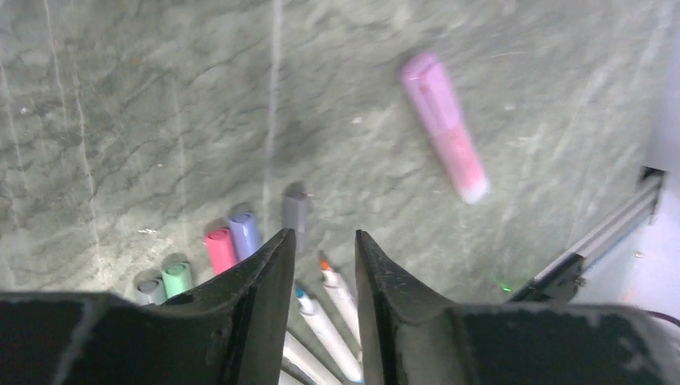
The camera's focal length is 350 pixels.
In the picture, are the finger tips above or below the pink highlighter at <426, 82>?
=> below
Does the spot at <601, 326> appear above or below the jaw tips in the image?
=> below
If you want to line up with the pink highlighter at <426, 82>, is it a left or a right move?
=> right
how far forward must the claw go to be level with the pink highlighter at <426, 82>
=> 3.2 inches
